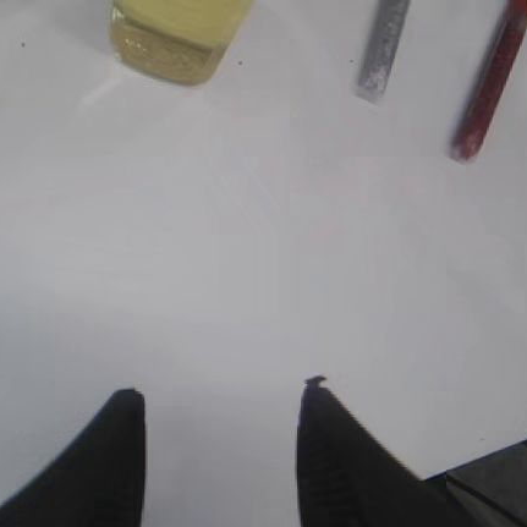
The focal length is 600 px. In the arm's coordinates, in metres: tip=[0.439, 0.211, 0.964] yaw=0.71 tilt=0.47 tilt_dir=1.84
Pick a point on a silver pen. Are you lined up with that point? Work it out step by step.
Silver pen: at (383, 49)
Spot straight below the gripper: (138, 353)
Error right in the image ≈ 0.135 m
Error up in the image ≈ 0.171 m
Image right, in the arm's axes = (cos(yaw), sin(yaw)) = (cos(0.71), sin(0.71)) = (0.758, 0.652)
Image up, in the arm's axes = (-sin(yaw), cos(yaw)) = (-0.652, 0.758)
Move = error right × image right + error up × image up = 0.135 × (0.758, 0.652) + 0.171 × (-0.652, 0.758) = (-0.009, 0.218) m
Target = tip + move = (0.439, 0.211) + (-0.009, 0.218) = (0.430, 0.429) m
Length of the move = √((-0.009)² + 0.218²) = 0.218 m
Lined up (within 0.02 m)? 0.218 ≥ 0.02, so no
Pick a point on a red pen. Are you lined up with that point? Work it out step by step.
Red pen: at (493, 81)
Spot straight below the gripper: (138, 353)
Error right in the image ≈ 0.206 m
Error up in the image ≈ 0.159 m
Image right, in the arm's axes = (cos(yaw), sin(yaw)) = (cos(0.71), sin(0.71)) = (0.758, 0.652)
Image up, in the arm's axes = (-sin(yaw), cos(yaw)) = (-0.652, 0.758)
Move = error right × image right + error up × image up = 0.206 × (0.758, 0.652) + 0.159 × (-0.652, 0.758) = (0.052, 0.255) m
Target = tip + move = (0.439, 0.211) + (0.052, 0.255) = (0.491, 0.466) m
Length of the move = √(0.052² + 0.255²) = 0.260 m
Lined up (within 0.02 m)? 0.260 ≥ 0.02, so no
